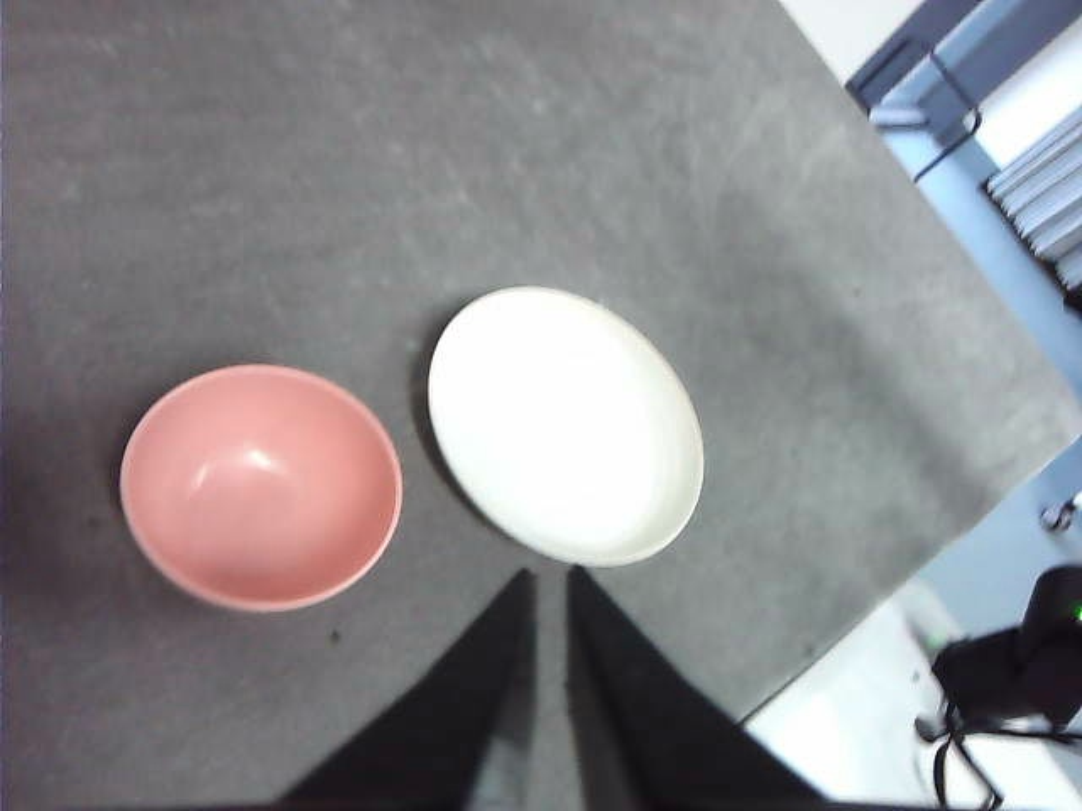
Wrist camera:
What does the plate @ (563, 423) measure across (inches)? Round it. Somewhere near 8 inches.
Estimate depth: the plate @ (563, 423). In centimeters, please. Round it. Its depth is about 52 centimeters.
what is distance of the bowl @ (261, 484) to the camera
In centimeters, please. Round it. Its depth is about 40 centimeters.
